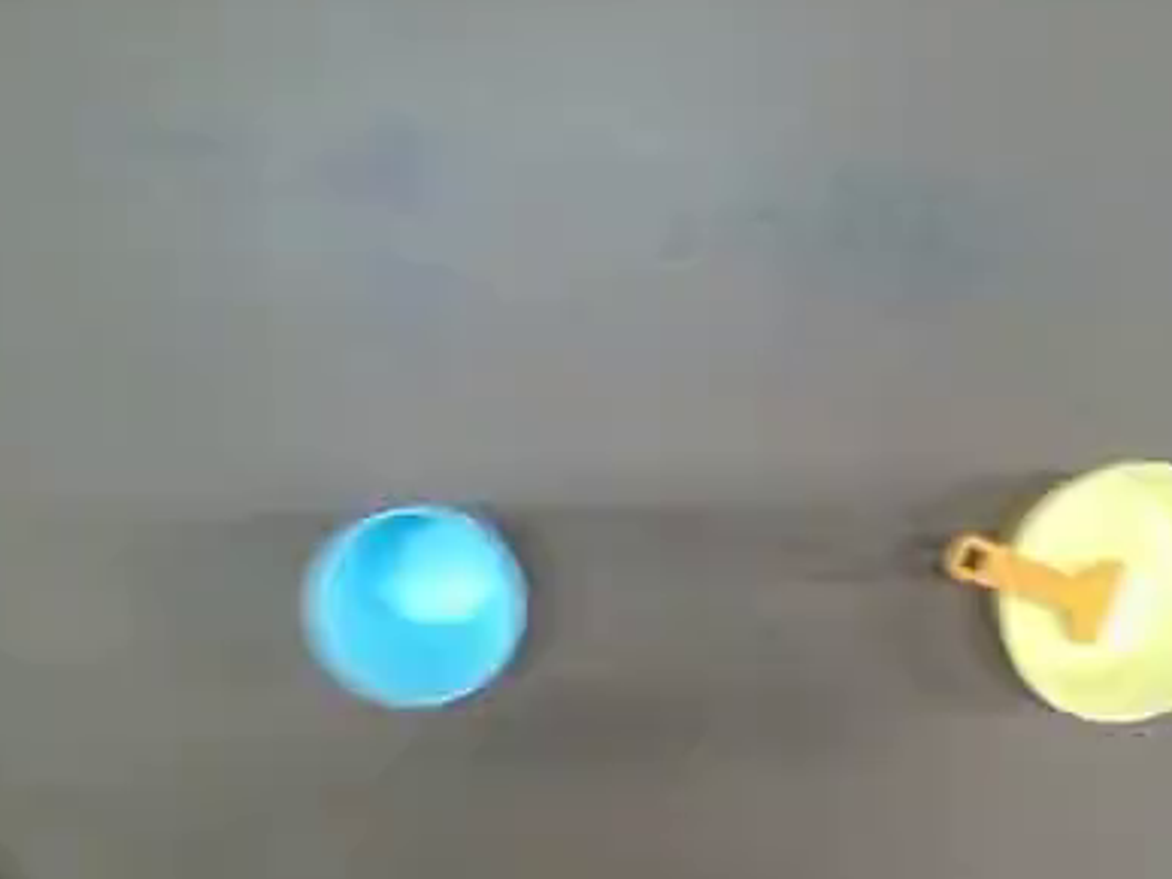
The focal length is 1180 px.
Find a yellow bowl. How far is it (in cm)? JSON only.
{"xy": [1155, 516], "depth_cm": 55.6}
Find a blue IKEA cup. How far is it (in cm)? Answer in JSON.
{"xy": [416, 592], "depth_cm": 51.0}
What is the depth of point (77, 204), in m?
0.465
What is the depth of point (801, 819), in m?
0.573
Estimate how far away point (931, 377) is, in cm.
53.0
